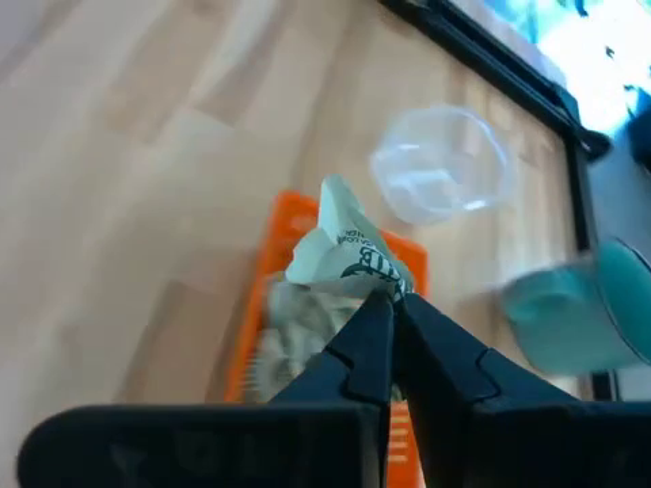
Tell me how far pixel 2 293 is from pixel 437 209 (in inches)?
12.63

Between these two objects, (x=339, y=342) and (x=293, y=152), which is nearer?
(x=339, y=342)

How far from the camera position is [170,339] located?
10.07 inches

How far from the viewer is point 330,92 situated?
15.86 inches

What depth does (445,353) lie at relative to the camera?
73 millimetres

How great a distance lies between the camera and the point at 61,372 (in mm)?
227

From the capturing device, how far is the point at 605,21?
3.731m

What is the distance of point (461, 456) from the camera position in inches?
2.44

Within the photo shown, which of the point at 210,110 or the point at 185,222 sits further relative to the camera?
the point at 210,110

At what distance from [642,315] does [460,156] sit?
227 millimetres

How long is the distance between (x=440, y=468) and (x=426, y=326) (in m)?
0.025

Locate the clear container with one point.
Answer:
[444, 160]

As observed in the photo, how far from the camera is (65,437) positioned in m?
0.038

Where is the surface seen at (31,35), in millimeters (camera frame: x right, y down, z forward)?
(-183, -130, 289)

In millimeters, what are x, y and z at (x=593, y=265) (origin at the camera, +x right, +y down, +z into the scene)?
(212, 17, 332)

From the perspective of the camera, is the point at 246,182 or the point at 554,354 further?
the point at 554,354

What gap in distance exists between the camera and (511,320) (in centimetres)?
38.5

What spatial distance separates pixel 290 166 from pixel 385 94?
0.159m
